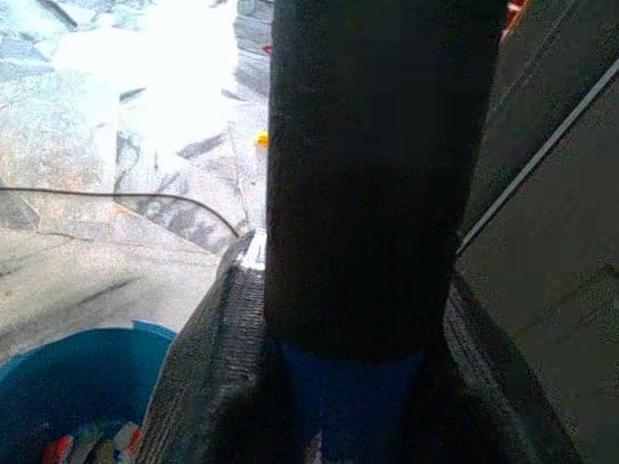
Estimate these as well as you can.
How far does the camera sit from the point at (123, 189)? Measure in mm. It's about 984 millimeters away.
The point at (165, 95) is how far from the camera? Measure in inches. Close to 49.1 inches.
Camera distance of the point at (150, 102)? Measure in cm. 120.9 centimeters or so.
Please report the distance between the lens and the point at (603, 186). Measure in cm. 44.9 centimeters, roughly.
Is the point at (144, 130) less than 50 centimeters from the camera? no
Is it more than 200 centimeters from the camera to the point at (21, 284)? no
